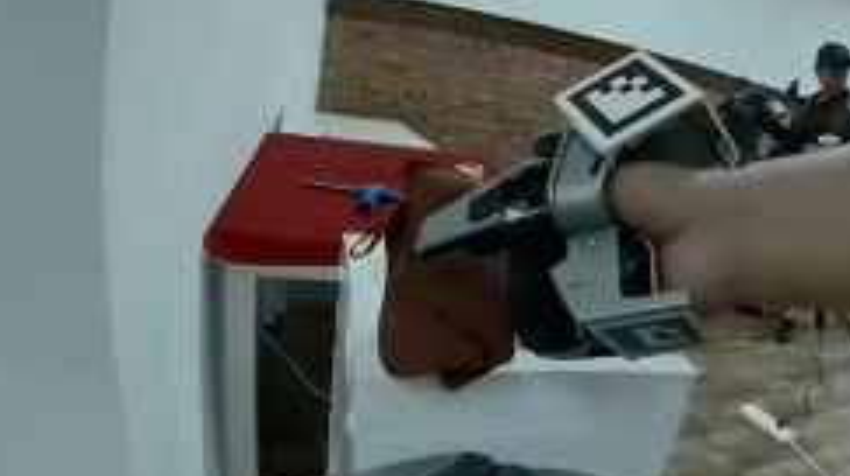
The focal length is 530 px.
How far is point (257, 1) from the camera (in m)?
1.083
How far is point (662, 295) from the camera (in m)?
0.247
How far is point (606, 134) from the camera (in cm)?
27.5
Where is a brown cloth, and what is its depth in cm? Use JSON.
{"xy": [449, 323], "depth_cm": 32.3}
